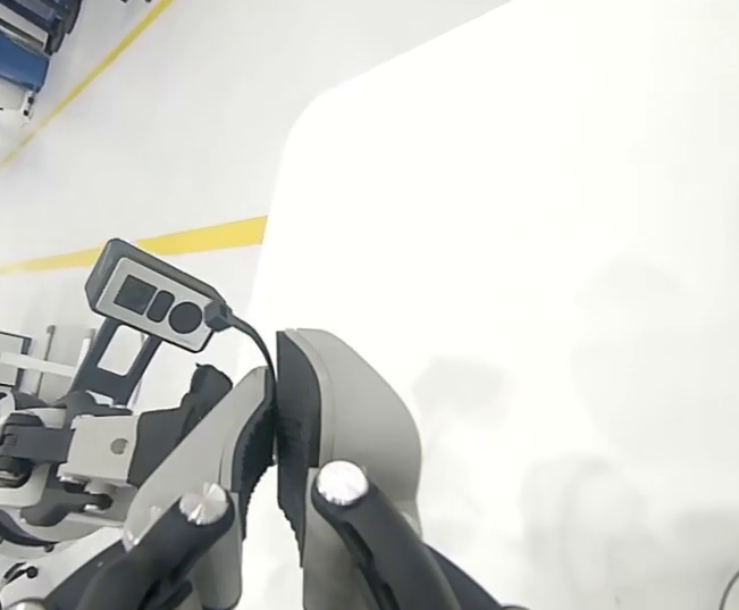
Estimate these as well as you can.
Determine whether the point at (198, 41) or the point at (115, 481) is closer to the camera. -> The point at (115, 481)
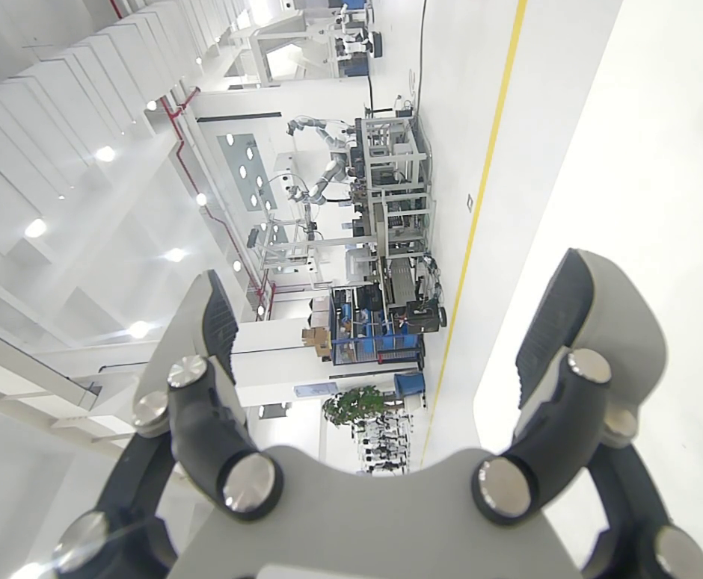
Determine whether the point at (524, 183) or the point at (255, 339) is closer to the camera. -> The point at (524, 183)
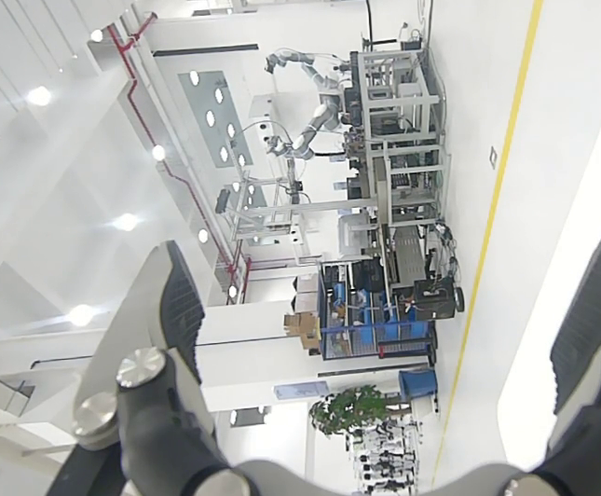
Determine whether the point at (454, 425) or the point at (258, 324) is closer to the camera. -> The point at (454, 425)
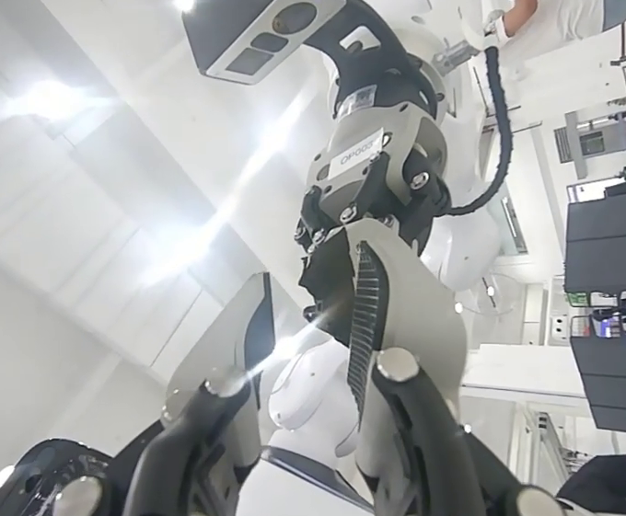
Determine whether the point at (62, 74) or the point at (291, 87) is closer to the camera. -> The point at (62, 74)
